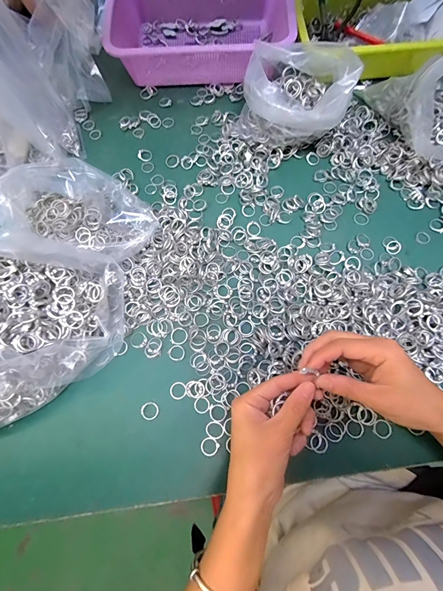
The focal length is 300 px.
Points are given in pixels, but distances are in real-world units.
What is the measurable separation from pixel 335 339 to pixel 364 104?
0.446 m

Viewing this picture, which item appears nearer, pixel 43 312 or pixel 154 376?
pixel 43 312

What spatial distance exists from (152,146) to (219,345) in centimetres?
34.6

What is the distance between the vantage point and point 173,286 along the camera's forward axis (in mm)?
410

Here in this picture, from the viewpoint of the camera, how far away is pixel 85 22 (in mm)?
461

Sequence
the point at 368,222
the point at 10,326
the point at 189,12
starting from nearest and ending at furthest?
the point at 10,326
the point at 368,222
the point at 189,12

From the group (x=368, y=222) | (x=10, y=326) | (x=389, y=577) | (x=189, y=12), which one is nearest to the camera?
(x=389, y=577)

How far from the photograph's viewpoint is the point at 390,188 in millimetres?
465

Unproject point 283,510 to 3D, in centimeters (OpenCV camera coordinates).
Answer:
(7.9, 27.4, 38.7)

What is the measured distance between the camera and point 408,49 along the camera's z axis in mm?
464

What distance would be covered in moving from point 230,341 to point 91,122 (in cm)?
44.2

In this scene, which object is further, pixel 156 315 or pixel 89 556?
pixel 89 556

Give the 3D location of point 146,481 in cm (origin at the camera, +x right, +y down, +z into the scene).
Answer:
(-8.4, 20.9, 34.3)

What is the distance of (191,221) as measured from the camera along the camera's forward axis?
44.7cm

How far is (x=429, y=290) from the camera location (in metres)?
0.396

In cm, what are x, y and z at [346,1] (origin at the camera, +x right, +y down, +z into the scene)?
(24.2, -56.8, 58.8)

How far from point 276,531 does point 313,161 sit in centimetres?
52.2

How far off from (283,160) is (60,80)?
0.410 meters

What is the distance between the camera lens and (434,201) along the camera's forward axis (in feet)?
1.481

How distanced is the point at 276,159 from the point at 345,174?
10.8cm

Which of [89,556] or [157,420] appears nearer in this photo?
[157,420]

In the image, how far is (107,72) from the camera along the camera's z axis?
51.3 centimetres

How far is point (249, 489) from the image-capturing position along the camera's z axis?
0.776 feet
